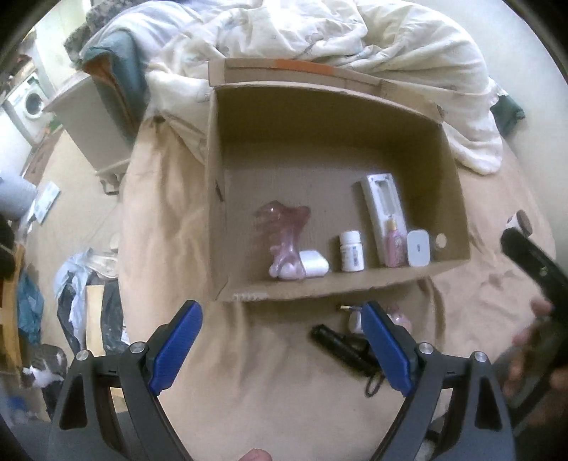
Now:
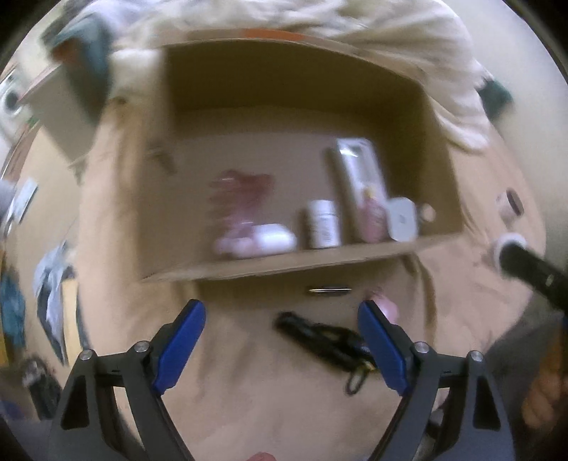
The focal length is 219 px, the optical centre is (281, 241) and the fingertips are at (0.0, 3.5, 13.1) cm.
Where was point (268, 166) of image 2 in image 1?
[307, 199]
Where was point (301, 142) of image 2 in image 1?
[334, 177]
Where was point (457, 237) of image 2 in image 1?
[466, 262]
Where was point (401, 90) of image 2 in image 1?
[420, 129]
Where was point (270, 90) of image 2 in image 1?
[307, 128]
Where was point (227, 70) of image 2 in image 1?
[270, 111]
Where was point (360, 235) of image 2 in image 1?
[383, 261]
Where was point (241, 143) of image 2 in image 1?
[282, 176]
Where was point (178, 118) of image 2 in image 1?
[223, 150]
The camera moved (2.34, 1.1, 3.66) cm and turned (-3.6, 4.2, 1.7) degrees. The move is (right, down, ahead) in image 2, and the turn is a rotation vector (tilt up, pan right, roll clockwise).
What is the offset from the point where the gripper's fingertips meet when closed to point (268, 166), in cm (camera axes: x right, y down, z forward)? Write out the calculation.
Match in image 1: (307, 199)
Lens distortion: small
Without the rotation = (307, 199) rotated by (3.6, -4.2, -1.7) degrees = (290, 184)
Shift in x = 290 − 268 = 22 px
Pixels from centre = 290 − 281 = 9 px
Depth = (focal length × move right − pixels from centre × move ahead) / shift = (219 × 2.34 − 9 × 3.66) / 22 = (512.46 − 32.94) / 22 = 479.52 / 22 = 21.8 cm
Right of the camera ≈ -1.3 cm
Down from the camera ≈ -7.7 cm
From the fingertips = (right, down, depth) − fingertips = (-1.3, -7.7, 21.8) − (0.0, 3.5, 13.1) = (-1.3, -11.2, 8.7) cm
Would closing now pinch that exact spot? no
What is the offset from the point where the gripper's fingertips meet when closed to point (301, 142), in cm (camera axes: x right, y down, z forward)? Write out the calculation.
Match in image 1: (334, 177)
Lens distortion: too large to triangulate
Depth by eye ≈ 23.4 cm
Right of the camera ≈ 2.3 cm
Down from the camera ≈ -11.4 cm
From the fingertips = (right, down, depth) − fingertips = (2.3, -11.4, 23.4) − (0.0, 3.5, 13.1) = (2.3, -14.9, 10.3) cm
Would closing now pinch that exact spot? no
